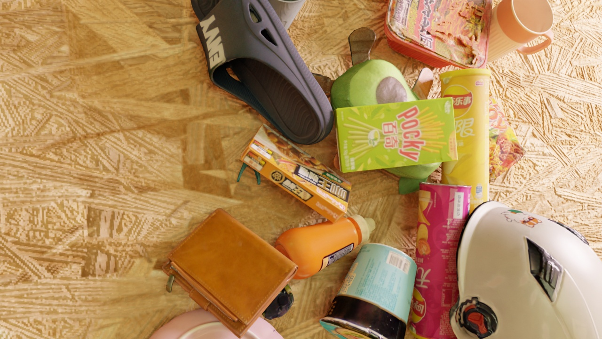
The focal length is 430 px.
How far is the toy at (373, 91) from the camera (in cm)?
62.8
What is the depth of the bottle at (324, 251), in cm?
58.2
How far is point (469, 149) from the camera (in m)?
0.609
